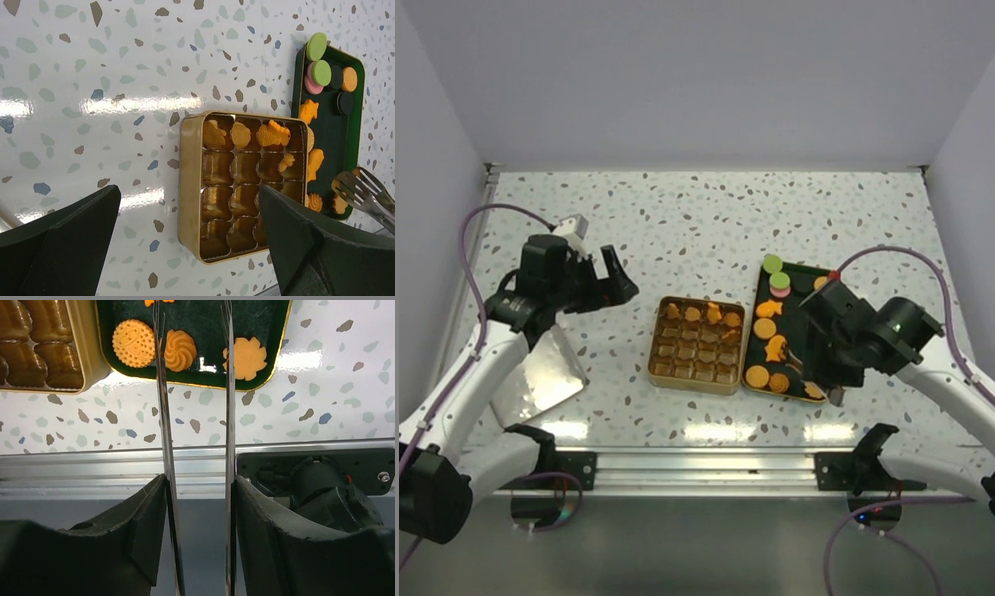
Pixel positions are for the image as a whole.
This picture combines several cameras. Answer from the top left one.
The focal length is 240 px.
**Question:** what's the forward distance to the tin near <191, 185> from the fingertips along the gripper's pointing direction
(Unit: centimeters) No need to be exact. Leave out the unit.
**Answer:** 8

